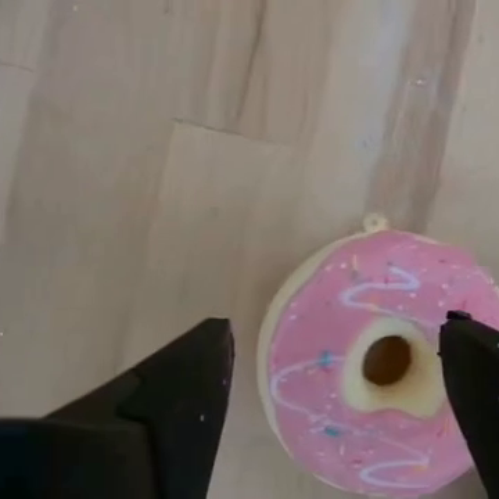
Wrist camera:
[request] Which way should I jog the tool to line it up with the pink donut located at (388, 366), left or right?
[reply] Right.
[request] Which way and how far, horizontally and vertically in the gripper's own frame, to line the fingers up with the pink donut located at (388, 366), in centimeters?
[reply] 1.7 cm to the right and 2.3 cm down.
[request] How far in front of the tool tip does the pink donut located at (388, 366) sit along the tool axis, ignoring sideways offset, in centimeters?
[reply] About 1.7 cm.
